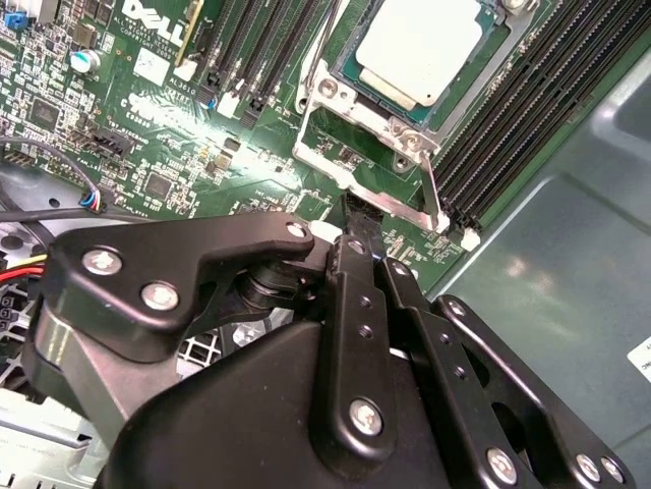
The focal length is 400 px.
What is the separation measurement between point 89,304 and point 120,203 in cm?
16.3

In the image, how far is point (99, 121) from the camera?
18.9cm

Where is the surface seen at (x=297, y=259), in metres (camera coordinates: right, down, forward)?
(-0.007, 0.005, 0.113)

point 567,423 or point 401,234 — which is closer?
point 567,423

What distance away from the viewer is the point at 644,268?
0.454 feet

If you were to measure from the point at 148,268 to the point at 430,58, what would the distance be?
14.9 centimetres

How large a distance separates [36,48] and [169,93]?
0.06m

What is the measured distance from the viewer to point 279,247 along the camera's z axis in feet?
0.34

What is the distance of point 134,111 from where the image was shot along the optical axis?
18.7 cm

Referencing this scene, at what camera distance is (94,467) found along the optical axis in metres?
0.19

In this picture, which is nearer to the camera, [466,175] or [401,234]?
[466,175]

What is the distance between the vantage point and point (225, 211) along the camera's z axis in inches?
8.42

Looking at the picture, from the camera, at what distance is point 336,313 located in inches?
3.43

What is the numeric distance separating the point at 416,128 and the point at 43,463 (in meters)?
0.23

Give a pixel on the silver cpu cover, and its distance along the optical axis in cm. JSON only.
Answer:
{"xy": [365, 109], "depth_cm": 18.4}

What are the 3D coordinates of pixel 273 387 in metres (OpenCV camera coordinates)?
(-0.009, 0.025, 0.069)

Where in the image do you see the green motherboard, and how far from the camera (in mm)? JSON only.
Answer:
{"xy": [202, 142], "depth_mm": 195}

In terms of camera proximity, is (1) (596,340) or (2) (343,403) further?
(1) (596,340)

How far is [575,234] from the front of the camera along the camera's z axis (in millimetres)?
171

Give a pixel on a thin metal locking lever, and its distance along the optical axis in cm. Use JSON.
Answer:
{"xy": [431, 191], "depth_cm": 19.6}
